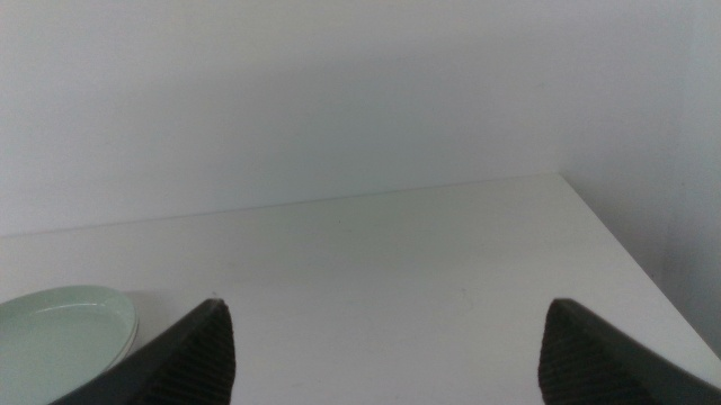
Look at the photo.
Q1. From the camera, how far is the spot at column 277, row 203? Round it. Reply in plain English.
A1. The spot at column 277, row 203 appears at a camera distance of 67cm.

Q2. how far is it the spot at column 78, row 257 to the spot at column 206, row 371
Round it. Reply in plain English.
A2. Between the spot at column 78, row 257 and the spot at column 206, row 371, the distance is 59cm.

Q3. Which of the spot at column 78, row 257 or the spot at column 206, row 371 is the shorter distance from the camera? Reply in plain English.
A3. Between the spot at column 78, row 257 and the spot at column 206, row 371, the lens is nearest to the spot at column 206, row 371.

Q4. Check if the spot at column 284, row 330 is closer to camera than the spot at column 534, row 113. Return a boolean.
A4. true

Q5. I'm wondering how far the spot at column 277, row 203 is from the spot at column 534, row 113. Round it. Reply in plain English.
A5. A straight line from the spot at column 534, row 113 to the spot at column 277, row 203 would be 34cm long.

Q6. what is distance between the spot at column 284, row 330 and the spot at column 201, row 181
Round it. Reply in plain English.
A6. distance from the spot at column 284, row 330 to the spot at column 201, row 181 is roughly 30cm

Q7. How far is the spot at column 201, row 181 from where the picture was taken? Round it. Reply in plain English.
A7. Measured from the camera, the spot at column 201, row 181 is 66cm away.

